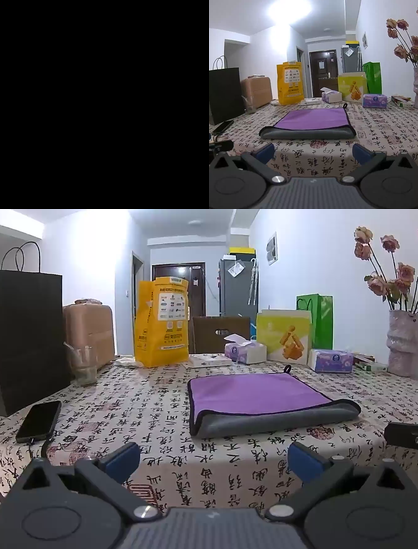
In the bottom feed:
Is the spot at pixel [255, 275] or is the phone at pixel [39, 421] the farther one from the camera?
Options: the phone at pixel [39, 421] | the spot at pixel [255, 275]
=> the spot at pixel [255, 275]
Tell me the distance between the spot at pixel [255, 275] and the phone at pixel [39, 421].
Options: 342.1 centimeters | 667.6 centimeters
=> 342.1 centimeters
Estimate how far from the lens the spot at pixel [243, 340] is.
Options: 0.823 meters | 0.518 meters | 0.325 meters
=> 0.823 meters
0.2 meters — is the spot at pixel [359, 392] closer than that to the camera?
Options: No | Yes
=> No
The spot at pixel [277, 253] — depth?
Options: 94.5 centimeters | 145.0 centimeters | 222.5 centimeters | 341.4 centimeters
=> 222.5 centimeters
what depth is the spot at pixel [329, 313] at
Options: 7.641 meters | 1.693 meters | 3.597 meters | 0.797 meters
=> 0.797 meters
